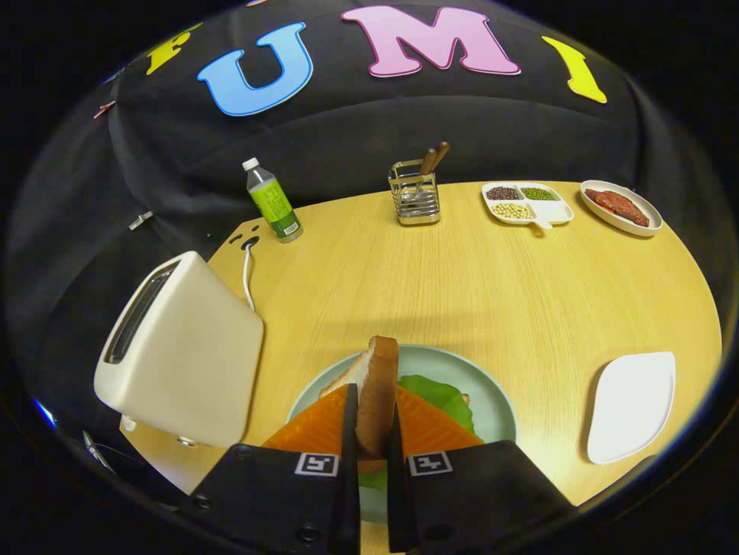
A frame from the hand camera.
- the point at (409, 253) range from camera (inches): 15.0
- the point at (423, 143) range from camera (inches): 20.0
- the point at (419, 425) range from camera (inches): 3.6
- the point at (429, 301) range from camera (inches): 11.8
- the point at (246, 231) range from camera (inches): 26.4
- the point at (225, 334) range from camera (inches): 9.3
